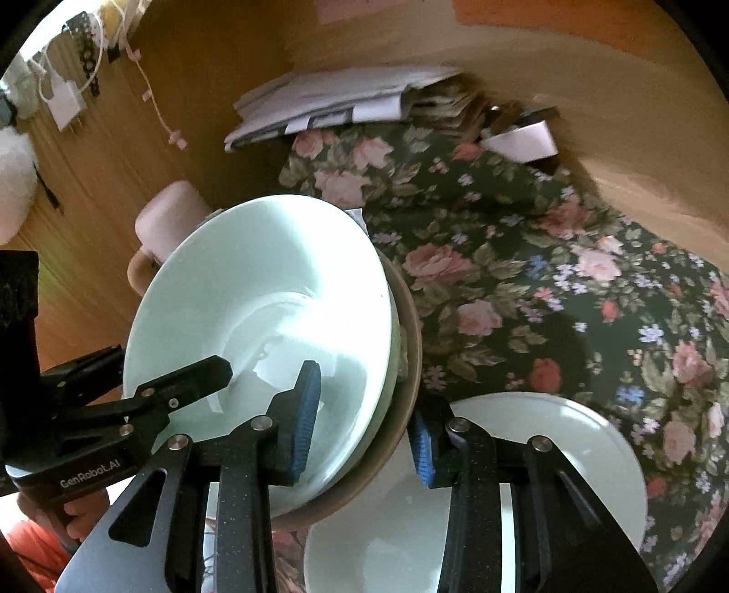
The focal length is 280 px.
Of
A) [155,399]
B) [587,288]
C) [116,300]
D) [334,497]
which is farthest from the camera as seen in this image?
[116,300]

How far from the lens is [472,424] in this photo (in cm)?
7.4

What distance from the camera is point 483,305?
0.681 feet

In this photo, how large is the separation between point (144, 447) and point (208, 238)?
4.51 inches

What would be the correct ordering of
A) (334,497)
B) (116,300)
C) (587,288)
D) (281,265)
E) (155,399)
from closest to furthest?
(334,497), (155,399), (281,265), (587,288), (116,300)

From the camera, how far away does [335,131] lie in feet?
0.74

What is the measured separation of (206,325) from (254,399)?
5.6 cm

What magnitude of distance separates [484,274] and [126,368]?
0.27 metres

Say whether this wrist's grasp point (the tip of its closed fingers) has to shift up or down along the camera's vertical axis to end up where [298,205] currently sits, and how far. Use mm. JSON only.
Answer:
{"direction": "up", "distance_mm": 82}

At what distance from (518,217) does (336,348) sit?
0.23 metres

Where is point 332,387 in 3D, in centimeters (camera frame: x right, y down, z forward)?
(-1.1, 3.9, 12.4)

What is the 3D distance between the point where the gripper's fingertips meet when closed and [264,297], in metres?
0.07

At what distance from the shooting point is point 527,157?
200 millimetres

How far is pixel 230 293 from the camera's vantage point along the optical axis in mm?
158

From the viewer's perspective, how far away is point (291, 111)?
21.8cm

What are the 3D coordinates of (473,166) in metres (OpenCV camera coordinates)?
(0.098, -0.115, 0.203)

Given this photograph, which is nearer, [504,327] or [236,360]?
[236,360]

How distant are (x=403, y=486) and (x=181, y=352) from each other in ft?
0.50

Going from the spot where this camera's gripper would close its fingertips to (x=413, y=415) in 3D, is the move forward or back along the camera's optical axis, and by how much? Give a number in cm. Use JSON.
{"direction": "back", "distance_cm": 4.3}

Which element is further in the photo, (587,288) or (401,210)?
(401,210)

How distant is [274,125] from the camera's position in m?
0.23

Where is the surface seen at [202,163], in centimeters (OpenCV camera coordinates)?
(-18.8, -16.8, 27.4)

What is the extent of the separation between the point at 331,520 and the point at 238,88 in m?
0.45

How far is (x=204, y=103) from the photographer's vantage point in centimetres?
24.3

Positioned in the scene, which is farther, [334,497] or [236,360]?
[236,360]

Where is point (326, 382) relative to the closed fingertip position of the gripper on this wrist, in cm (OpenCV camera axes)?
(-1.5, 0.1, 0.0)

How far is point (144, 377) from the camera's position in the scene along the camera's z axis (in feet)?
0.40
